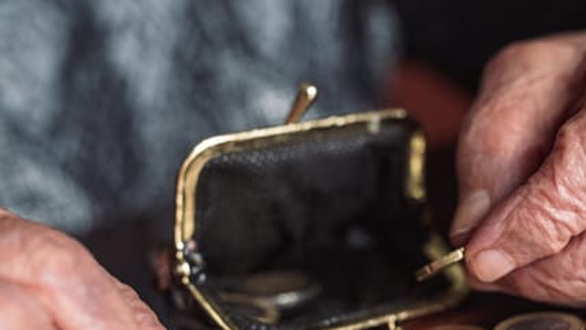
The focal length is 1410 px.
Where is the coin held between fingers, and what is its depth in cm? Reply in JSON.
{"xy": [440, 264], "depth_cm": 36.1}
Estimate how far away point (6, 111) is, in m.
0.515
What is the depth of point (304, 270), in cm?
41.1
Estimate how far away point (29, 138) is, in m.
0.521
